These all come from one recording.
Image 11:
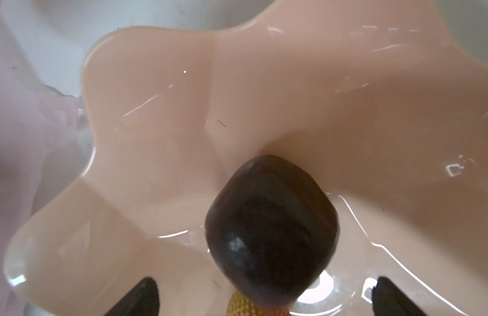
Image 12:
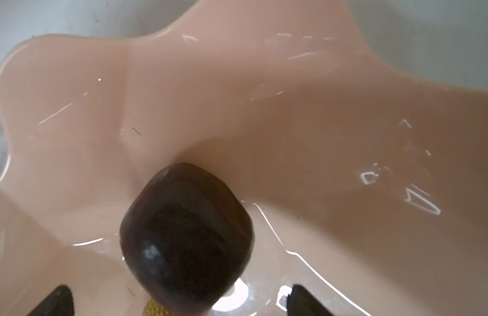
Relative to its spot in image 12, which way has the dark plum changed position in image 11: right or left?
right
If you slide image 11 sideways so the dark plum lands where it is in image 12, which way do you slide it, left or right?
left
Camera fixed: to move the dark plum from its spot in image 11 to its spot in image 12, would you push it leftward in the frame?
yes
